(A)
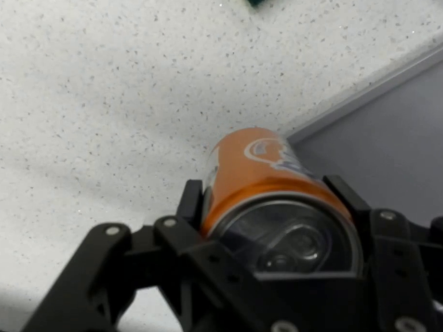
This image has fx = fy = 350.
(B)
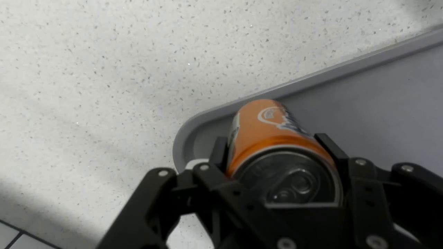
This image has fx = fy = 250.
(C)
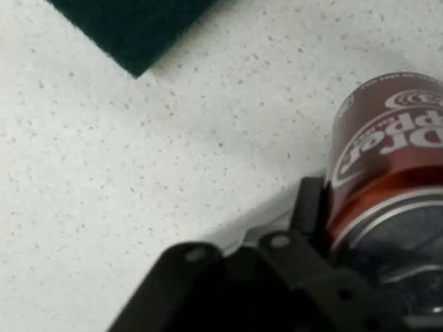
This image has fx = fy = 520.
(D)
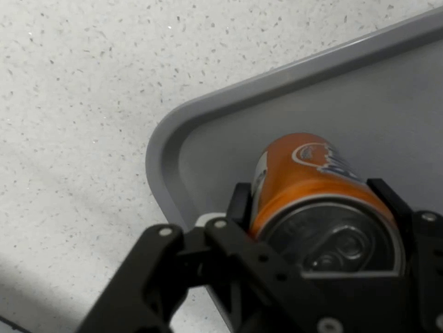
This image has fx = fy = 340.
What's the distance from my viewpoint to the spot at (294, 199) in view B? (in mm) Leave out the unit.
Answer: 132
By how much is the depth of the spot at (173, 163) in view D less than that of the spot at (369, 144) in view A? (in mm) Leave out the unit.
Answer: 59
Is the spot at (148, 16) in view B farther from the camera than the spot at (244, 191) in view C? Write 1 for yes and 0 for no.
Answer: 0
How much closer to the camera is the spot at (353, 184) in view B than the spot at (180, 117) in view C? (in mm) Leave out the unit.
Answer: 205
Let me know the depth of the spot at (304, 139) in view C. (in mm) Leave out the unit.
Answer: 289
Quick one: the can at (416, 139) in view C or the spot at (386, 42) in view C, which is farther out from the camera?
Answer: spot at (386, 42) in view C
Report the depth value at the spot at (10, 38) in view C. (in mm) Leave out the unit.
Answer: 299
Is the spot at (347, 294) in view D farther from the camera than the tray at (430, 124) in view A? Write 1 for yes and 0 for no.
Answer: 0
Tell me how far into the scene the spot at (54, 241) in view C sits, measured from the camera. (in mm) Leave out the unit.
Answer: 384
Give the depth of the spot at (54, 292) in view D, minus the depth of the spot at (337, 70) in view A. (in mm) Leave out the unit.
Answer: 61
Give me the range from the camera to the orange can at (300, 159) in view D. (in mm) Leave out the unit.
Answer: 157
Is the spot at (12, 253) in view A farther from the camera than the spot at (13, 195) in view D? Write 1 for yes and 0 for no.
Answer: 1
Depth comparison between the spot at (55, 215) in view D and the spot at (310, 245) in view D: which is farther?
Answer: spot at (55, 215) in view D
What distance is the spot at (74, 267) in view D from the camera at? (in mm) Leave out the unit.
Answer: 321
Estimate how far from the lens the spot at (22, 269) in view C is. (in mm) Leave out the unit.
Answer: 408
